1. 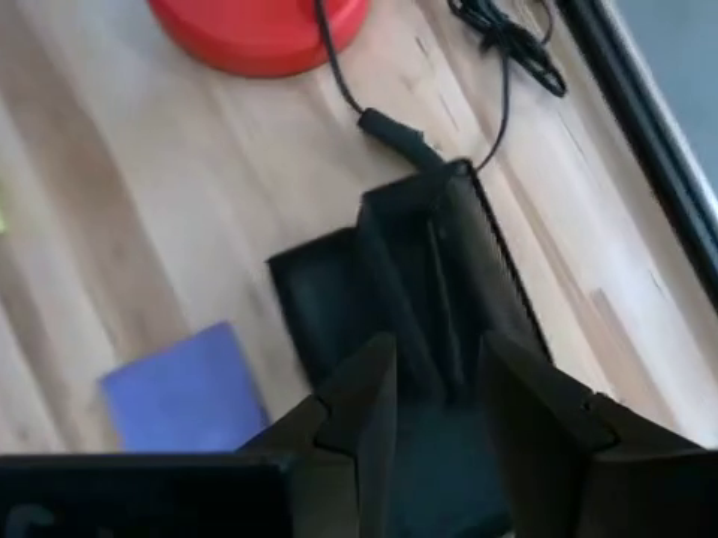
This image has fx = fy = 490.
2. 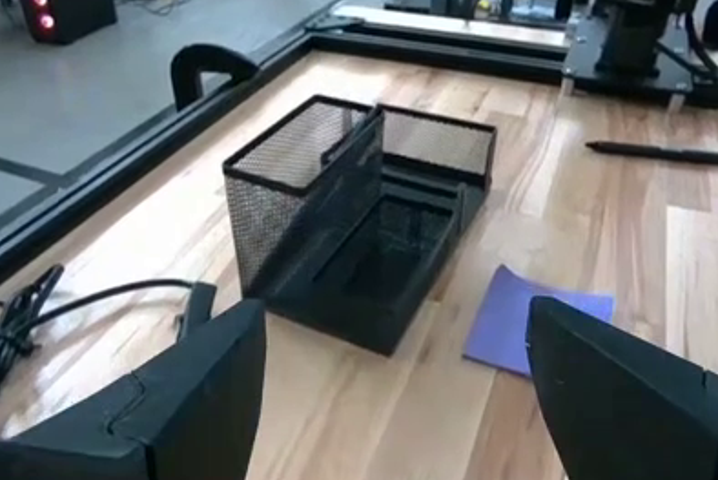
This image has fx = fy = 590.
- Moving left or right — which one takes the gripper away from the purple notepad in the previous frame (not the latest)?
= right
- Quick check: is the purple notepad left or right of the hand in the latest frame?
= right
